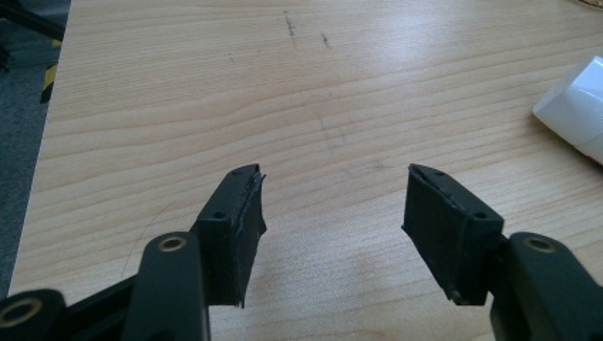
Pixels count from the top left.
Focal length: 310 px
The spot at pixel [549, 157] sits 16.0 cm from the camera.
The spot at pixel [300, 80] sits 18.7 cm from the camera.
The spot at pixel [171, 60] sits 19.6 cm from the camera.
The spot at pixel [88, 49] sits 20.1 cm from the camera.
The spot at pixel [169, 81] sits 18.6 cm from the camera.
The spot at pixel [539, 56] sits 20.2 cm from the camera.
